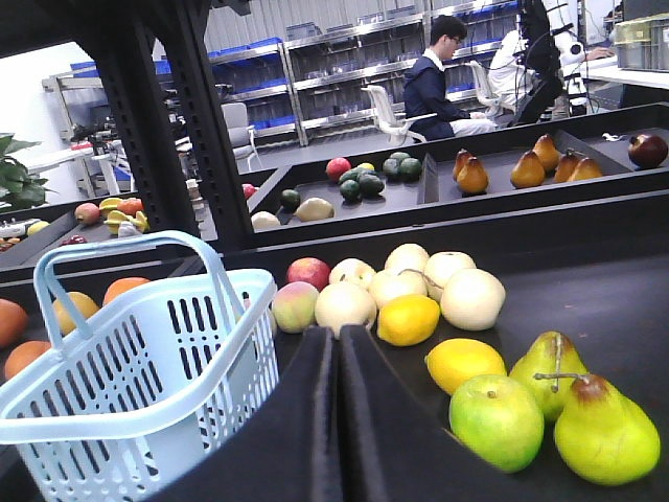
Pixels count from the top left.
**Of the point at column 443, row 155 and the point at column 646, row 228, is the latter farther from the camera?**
No

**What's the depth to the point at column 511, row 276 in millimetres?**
~817 mm

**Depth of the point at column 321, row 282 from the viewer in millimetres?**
~843 mm

